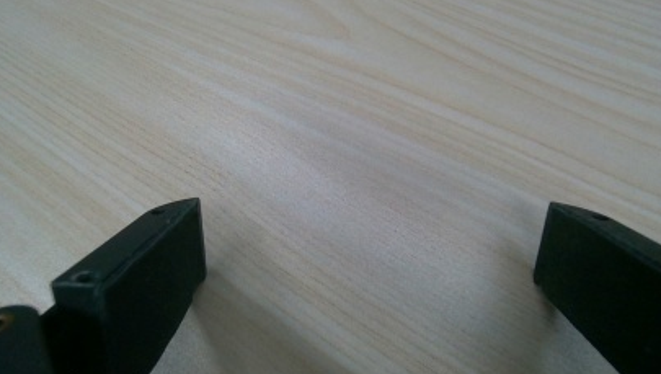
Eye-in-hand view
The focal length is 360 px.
Find the depth of point (247, 198). Answer in cm. -> 11.0 cm
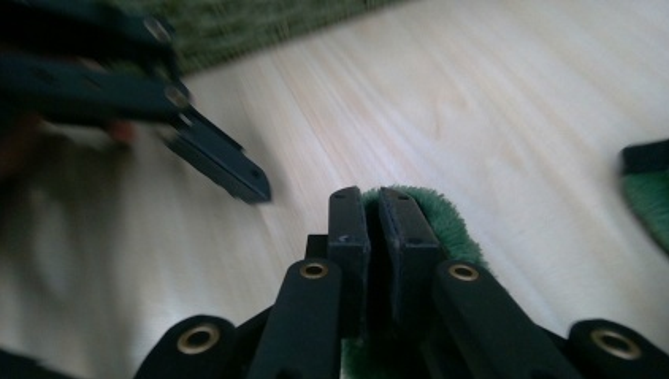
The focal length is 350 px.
Find the depth of point (259, 110). Answer in cm. -> 17.0 cm
